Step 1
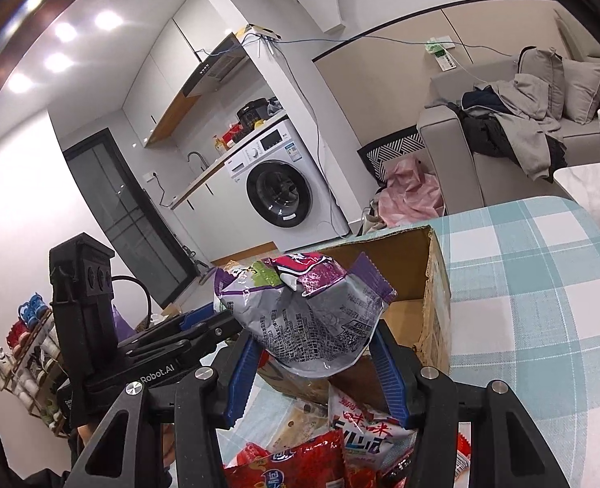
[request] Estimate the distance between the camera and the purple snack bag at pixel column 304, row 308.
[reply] 0.3 feet
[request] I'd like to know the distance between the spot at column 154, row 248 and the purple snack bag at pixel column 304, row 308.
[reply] 10.5 feet
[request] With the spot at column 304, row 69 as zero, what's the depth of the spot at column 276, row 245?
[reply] 1.9 feet
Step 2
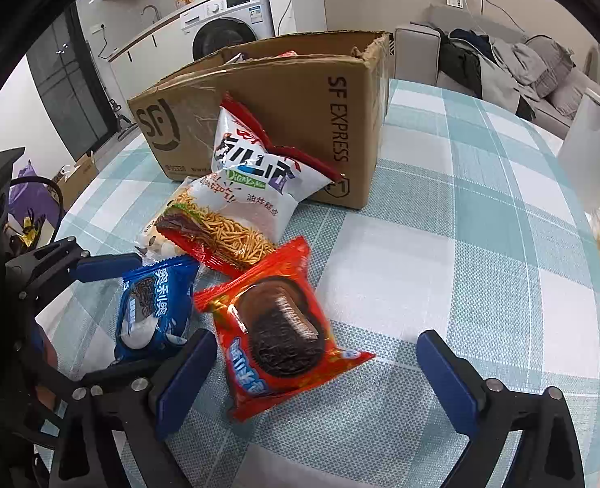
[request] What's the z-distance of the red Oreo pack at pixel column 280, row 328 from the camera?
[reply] 0.3 feet
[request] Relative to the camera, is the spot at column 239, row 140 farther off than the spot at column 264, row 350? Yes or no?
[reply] Yes
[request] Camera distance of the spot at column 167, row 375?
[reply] 0.2 feet
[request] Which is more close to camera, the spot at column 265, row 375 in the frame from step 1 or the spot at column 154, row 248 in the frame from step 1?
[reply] The spot at column 265, row 375 in the frame from step 1
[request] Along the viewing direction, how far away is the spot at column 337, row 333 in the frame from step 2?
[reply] 0.4 feet
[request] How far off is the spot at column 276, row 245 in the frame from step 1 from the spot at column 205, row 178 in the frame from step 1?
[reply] 3.4 feet
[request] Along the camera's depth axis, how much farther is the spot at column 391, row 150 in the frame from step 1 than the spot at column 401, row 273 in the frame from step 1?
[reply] 6.1 feet
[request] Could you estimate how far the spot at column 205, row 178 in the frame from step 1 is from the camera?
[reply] 7.9 feet
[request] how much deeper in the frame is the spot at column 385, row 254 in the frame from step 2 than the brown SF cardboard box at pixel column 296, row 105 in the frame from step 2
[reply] 0.1 feet
